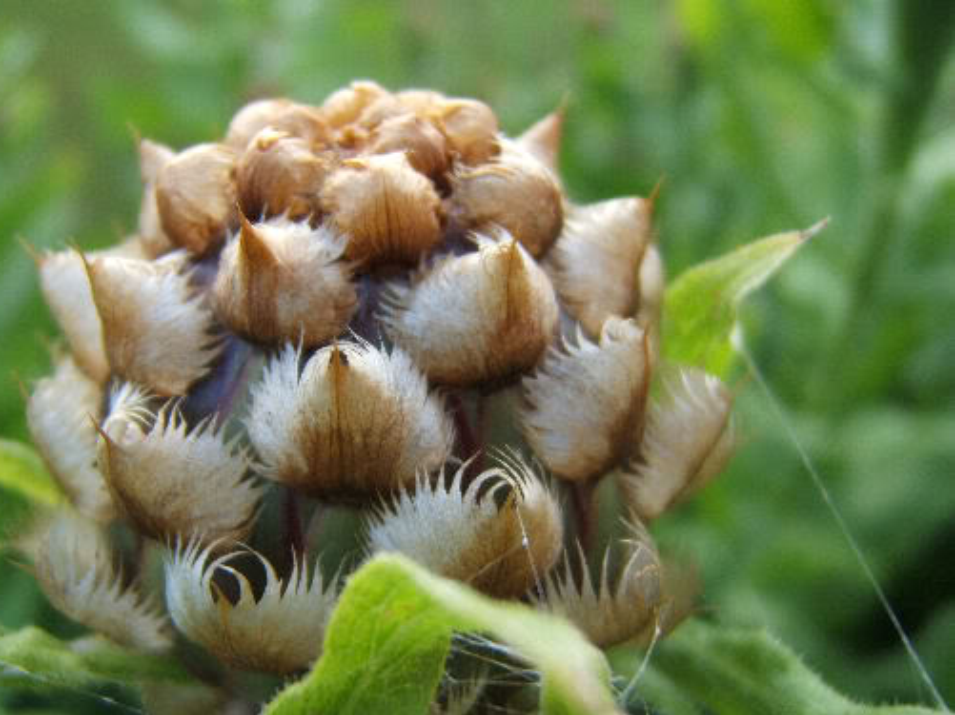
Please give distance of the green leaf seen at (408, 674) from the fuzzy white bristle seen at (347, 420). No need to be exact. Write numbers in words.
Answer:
Eight millimetres
